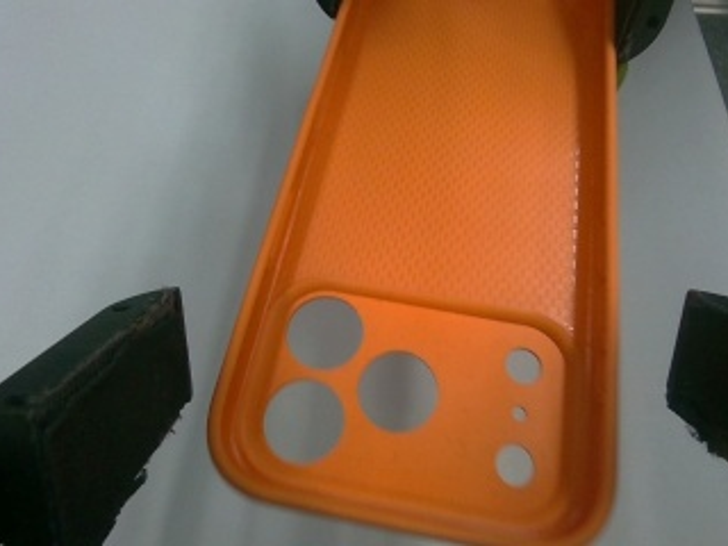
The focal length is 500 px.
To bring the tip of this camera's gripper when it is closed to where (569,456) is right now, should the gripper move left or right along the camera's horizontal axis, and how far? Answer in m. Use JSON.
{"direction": "right", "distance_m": 0.029}

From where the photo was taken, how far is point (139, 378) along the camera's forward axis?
7.2cm

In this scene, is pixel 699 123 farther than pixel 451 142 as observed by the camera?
Yes

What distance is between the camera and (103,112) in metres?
0.259

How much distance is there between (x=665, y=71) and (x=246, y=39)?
0.233 meters

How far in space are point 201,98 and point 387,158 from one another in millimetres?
167

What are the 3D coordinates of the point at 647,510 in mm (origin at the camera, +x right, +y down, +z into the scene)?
(105, 88, 178)

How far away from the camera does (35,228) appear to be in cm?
23.2

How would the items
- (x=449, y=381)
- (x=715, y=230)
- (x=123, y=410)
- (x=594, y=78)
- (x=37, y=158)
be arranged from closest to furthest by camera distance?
1. (x=123, y=410)
2. (x=449, y=381)
3. (x=594, y=78)
4. (x=715, y=230)
5. (x=37, y=158)

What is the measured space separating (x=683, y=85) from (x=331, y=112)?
0.227m

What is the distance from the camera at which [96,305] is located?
8.48 inches

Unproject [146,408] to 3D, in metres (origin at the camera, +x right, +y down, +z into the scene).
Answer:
(-0.032, 0.020, 0.074)

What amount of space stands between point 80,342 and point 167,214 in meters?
0.176

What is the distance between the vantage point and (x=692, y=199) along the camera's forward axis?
0.758 ft

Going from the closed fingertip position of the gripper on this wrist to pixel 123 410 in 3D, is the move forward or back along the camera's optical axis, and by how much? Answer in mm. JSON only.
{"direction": "back", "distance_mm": 45}

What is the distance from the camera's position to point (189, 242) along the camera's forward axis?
227mm

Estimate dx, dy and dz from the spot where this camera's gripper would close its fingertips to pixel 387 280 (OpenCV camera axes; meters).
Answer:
(-0.008, -0.006, 0.009)

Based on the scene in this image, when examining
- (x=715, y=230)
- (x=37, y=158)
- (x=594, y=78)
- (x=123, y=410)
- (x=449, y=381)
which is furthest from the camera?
(x=37, y=158)

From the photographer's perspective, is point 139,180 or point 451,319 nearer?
point 451,319

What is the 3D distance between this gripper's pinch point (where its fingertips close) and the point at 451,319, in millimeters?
8

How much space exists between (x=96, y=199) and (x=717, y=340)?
24.8 centimetres

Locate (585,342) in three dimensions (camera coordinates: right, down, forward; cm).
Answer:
(5.1, 1.6, 11.1)

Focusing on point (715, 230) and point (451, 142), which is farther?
point (715, 230)

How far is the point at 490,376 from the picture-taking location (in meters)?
0.111

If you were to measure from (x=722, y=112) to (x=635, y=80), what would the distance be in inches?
1.86

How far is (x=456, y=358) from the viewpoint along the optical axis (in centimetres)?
11.3

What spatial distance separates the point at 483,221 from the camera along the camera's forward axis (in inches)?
4.97
